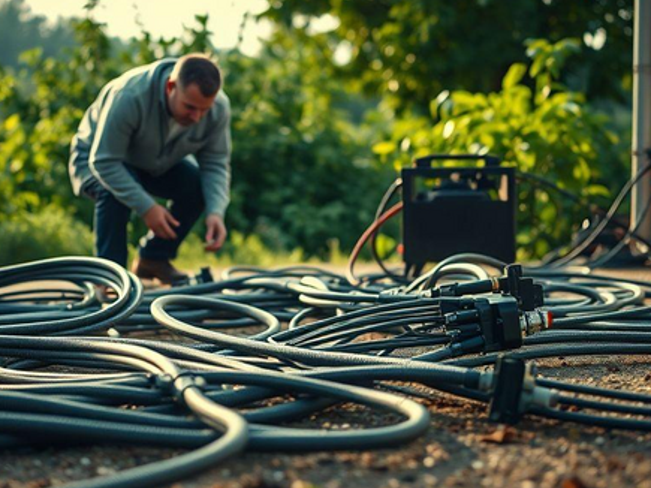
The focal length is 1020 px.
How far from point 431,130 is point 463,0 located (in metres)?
3.97

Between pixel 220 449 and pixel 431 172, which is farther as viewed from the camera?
pixel 431 172

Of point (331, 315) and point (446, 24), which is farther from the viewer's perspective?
point (446, 24)

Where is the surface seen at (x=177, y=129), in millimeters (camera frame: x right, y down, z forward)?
(-678, -524, 4659)

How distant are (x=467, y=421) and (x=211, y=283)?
1.80 m

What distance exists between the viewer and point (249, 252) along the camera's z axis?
7.67m

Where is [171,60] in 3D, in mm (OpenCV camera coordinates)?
(-723, -860, 4767)

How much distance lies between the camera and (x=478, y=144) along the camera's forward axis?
21.0 feet

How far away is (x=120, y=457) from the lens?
1.84m

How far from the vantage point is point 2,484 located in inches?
66.4

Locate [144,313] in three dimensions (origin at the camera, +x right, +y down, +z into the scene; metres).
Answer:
(-0.62, 0.24, 3.46)

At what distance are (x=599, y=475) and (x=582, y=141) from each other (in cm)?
512

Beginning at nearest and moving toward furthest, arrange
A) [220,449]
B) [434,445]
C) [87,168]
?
[220,449] < [434,445] < [87,168]

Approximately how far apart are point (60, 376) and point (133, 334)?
1209mm

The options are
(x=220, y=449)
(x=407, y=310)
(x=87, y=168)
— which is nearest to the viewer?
(x=220, y=449)

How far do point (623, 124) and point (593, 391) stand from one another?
13.1 m

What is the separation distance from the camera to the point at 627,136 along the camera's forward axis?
12.3 metres

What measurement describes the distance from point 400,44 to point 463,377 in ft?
29.5

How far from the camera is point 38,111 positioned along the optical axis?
8.21 metres

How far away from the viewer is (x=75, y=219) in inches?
313

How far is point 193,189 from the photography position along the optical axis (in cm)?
496

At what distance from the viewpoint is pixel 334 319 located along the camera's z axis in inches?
112
